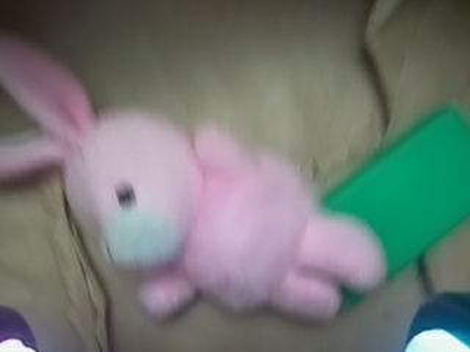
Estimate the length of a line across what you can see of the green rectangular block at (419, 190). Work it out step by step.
Actual size ≈ 3.1 cm
Endpoints: (386, 149), (451, 230)
Size in pixels = √((451 - 386)² + (230 - 149)²) = 104 px
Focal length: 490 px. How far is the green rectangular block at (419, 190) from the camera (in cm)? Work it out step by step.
Distance = focal length · actual size / size in pixels = 490 · 3.1 / 104 = 14.6 cm
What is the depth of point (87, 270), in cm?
14.4
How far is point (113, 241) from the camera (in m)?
0.113
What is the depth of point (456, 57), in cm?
16.9
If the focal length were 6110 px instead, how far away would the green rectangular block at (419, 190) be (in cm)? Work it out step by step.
Distance = focal length · actual size / size in pixels = 6110 · 3.1 / 104 = 182.1 cm
